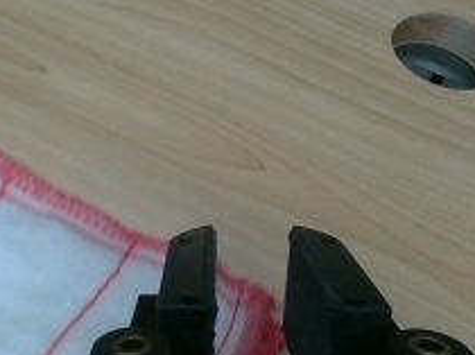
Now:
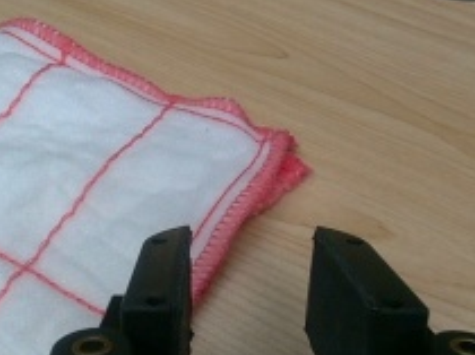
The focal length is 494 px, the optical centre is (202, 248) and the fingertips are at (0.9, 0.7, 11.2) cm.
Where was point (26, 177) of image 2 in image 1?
out of view
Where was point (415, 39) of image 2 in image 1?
[405, 142]
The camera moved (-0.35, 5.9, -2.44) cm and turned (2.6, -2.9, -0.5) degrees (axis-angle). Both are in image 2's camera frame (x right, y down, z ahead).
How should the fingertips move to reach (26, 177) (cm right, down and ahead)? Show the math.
Match in image 1: out of view, so can't triangulate
Depth by eye ≈ 15.4 cm
Right of the camera = (x - centre x) · depth / focal length = (26 - 202) · 15.4 / 494 = -5.5 cm
Down from the camera = (y - centre y) · depth / focal length = (177 - 248) · 15.4 / 494 = -2.2 cm
Offset = (right, down, depth) - fingertips = (-5.5, -2.2, 15.4) - (0.9, 0.7, 11.2) = (-6.4, -2.9, 4.2) cm
Between the fingers? no
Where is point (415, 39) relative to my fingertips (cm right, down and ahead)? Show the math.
Match in image 1: (405, 142)
Lens distortion: small
Without the rotation = (405, 142) rotated by (-2.6, 2.9, 0.5) degrees = (434, 165)
Parallax in y = 165 - 39 = 126 px
Pixels from centre = 165 - 248 = -83 px
Depth = (focal length · move down - pixels from centre · move ahead) / parallax = (494 · 5.9 - (-83) · (-2.44)) / 126 = (2914.6 - 202.52) / 126 = 2712.08 / 126 = 21.5 cm
Right of the camera = (x - centre x) · depth / focal length = (415 - 202) · 21.5 / 494 = 9.3 cm
Down from the camera = (y - centre y) · depth / focal length = (39 - 248) · 21.5 / 494 = -9.1 cm
Offset = (right, down, depth) - fingertips = (9.3, -9.1, 21.5) - (0.9, 0.7, 11.2) = (8.4, -9.8, 10.3) cm
Between the fingers? no
